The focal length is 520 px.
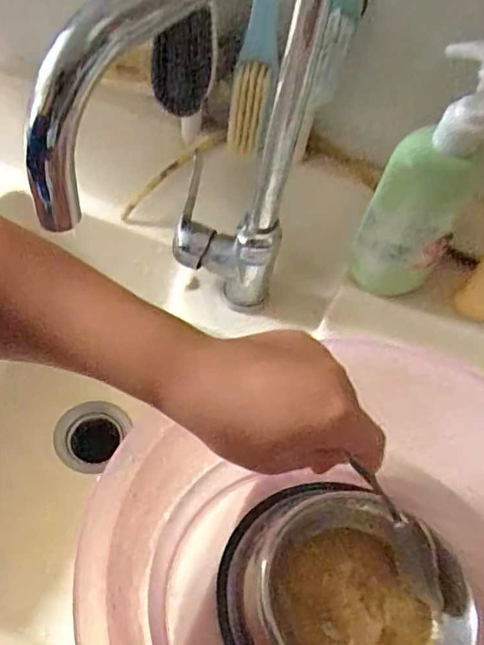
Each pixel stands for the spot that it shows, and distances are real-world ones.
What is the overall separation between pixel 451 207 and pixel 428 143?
0.157ft

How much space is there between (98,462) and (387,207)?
0.48m

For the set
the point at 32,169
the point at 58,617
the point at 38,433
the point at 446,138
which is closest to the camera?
the point at 32,169

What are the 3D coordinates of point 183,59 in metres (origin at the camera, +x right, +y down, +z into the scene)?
(-0.054, -0.204, 0.464)

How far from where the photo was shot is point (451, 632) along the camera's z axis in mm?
321

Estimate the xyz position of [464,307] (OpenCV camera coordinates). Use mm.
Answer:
(178, -4, 490)

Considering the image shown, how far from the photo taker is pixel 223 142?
545mm

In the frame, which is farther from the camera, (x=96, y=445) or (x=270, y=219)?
(x=96, y=445)

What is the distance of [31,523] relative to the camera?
61.9 centimetres

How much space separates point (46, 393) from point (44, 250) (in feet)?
1.59

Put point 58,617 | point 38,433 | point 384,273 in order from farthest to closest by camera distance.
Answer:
point 38,433, point 58,617, point 384,273

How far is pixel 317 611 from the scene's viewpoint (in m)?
0.32

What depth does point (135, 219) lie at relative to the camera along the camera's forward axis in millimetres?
609

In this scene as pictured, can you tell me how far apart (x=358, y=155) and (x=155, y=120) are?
252 millimetres

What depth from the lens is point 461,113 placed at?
0.41m

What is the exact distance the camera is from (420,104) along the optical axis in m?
0.59

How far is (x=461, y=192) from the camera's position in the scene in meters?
0.43

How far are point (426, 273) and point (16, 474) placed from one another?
1.796ft

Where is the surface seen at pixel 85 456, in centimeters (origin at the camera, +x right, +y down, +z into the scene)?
(-22.1, 19.0, 68.4)

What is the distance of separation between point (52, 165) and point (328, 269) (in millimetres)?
401

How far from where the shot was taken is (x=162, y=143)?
0.72 metres

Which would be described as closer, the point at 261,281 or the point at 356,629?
the point at 356,629

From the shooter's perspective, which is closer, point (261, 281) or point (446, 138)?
point (446, 138)
